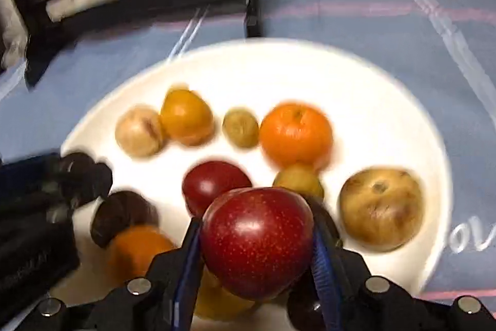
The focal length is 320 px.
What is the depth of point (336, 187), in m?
0.185
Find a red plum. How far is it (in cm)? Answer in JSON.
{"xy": [258, 242], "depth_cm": 9.3}
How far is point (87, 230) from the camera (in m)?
0.179
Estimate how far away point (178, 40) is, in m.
0.374
